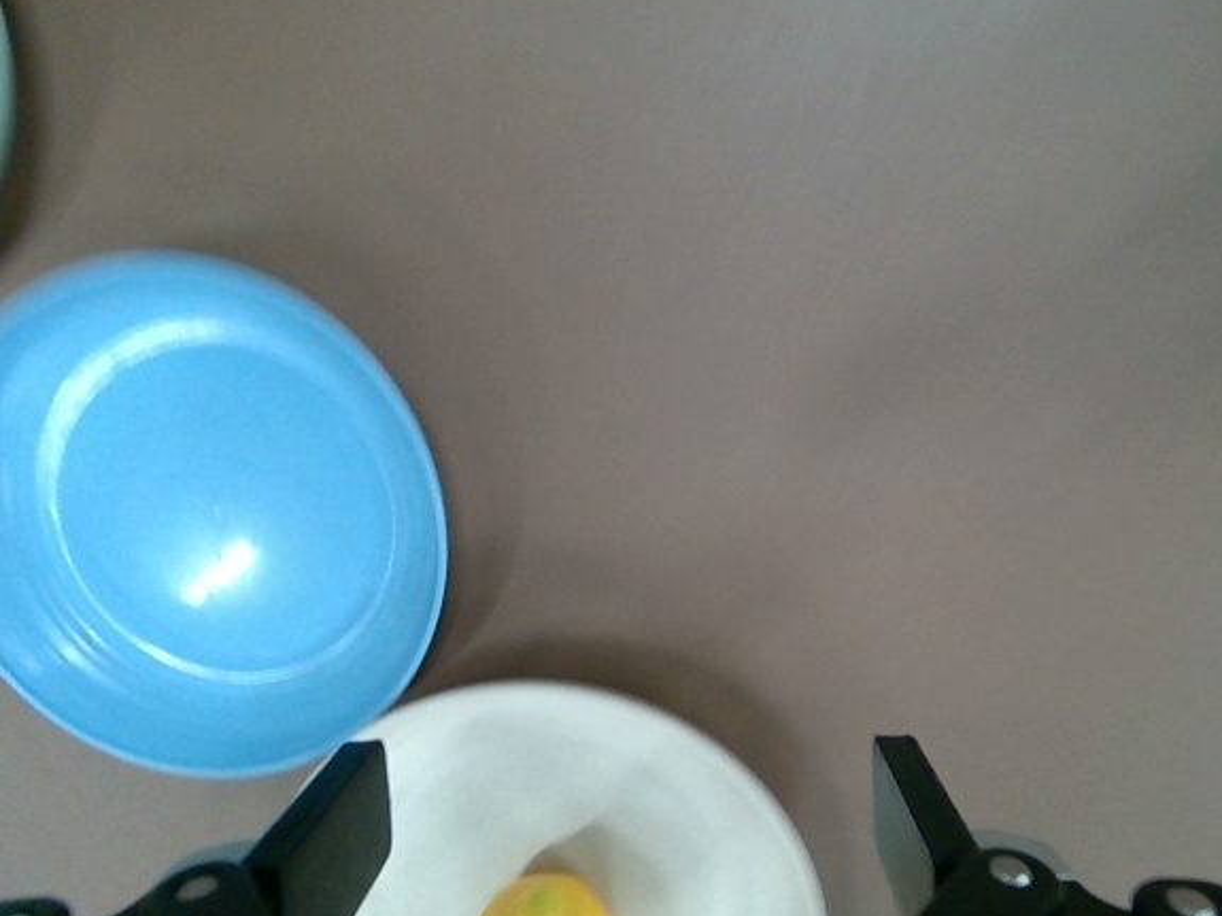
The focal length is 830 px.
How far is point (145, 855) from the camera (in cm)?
34.5
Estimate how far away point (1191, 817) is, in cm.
32.4
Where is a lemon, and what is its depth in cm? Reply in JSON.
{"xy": [549, 914], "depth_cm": 30.4}
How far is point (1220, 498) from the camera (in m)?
0.304
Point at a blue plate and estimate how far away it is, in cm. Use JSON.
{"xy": [224, 538], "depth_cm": 30.6}
